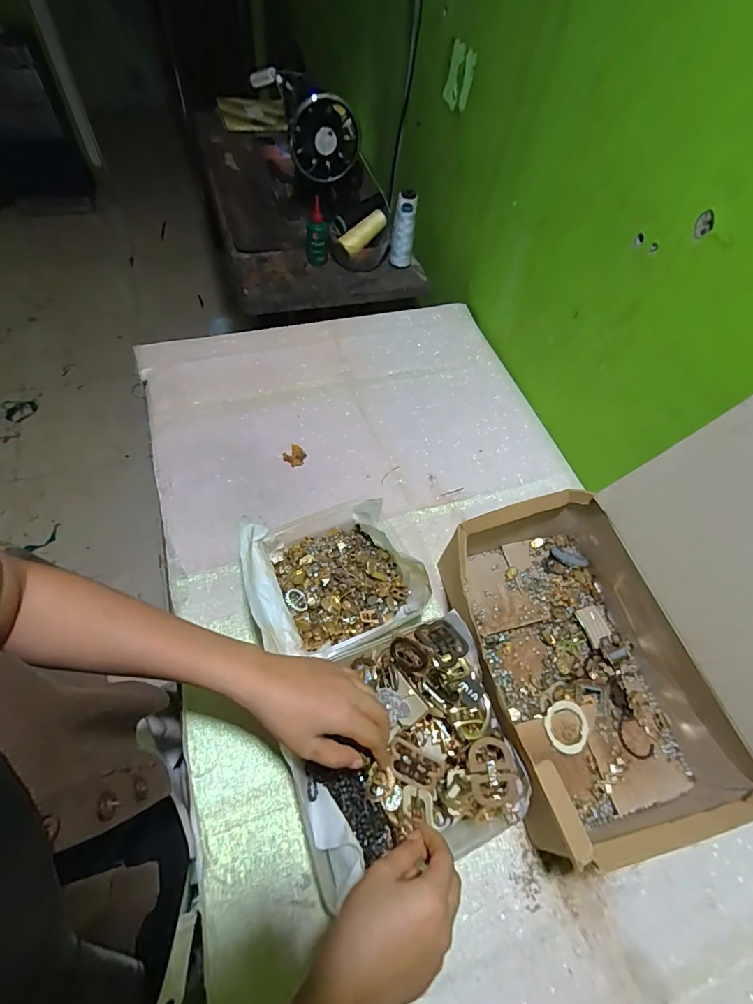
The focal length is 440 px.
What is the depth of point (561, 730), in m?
0.475
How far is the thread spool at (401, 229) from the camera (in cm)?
91.0
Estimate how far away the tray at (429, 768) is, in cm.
43.1
